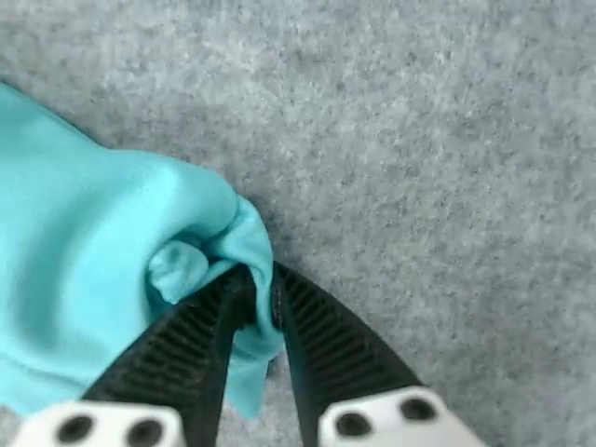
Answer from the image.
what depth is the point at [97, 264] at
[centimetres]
12.2 centimetres
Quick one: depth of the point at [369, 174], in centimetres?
13.6 centimetres
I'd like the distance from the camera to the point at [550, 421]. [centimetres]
15.1 centimetres
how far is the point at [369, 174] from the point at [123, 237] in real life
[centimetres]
7.6 centimetres
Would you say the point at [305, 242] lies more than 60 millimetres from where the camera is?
yes
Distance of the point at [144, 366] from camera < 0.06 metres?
no
